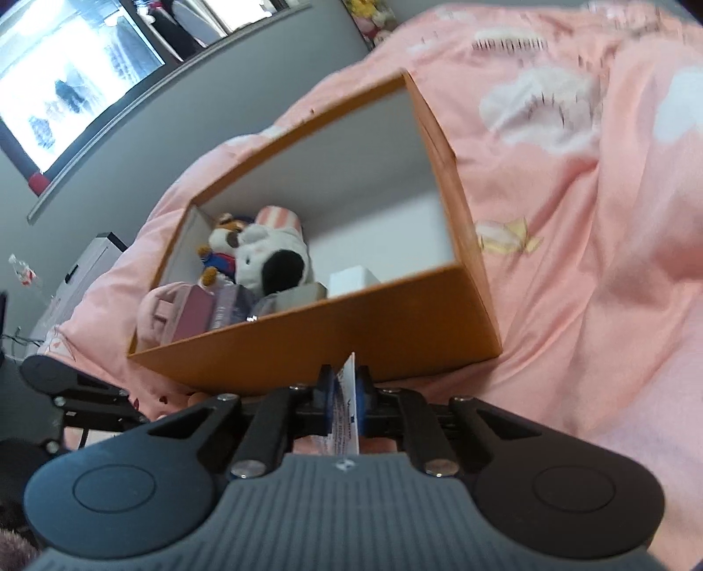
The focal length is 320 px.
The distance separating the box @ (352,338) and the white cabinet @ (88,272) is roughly 828mm.
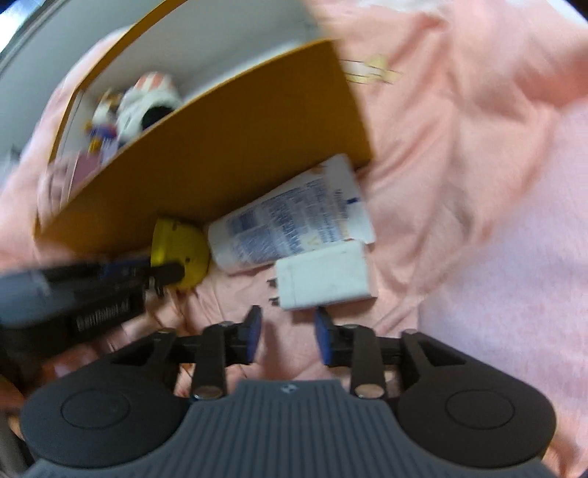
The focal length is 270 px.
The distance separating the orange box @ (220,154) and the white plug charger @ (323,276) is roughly 90mm.
